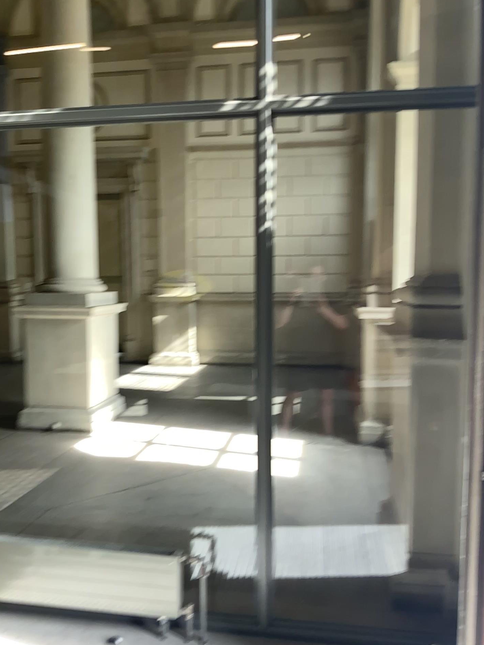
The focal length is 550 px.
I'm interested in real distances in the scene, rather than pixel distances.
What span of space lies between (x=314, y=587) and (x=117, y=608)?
3.22 ft

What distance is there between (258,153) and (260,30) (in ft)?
1.68

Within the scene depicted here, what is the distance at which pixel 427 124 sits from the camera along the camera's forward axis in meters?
2.98

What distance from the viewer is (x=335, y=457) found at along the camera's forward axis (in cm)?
488

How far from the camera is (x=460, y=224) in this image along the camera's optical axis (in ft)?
8.26

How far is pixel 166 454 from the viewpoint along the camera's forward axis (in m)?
4.80

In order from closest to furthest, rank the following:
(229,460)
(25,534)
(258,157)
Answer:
(258,157), (25,534), (229,460)

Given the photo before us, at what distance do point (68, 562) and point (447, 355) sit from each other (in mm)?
1995

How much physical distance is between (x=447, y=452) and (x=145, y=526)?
1946 millimetres

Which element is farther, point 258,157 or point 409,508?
point 409,508

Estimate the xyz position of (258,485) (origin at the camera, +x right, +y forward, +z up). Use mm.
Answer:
(99, 3340, -996)

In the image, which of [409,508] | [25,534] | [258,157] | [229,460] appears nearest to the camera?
[258,157]

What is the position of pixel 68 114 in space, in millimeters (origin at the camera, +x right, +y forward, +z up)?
(-762, 2391, 915)

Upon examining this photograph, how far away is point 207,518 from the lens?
11.7 feet

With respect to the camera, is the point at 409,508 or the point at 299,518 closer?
the point at 409,508

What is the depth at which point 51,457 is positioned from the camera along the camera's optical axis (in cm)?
474

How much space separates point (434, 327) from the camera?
2.65 m

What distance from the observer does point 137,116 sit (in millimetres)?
2372

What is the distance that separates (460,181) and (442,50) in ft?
2.40

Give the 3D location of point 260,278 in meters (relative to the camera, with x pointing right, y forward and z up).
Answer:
(0.08, 2.39, 0.19)

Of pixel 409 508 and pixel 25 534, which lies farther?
pixel 25 534

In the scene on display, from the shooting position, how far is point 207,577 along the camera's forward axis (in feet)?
9.56

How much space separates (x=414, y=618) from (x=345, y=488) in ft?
5.29
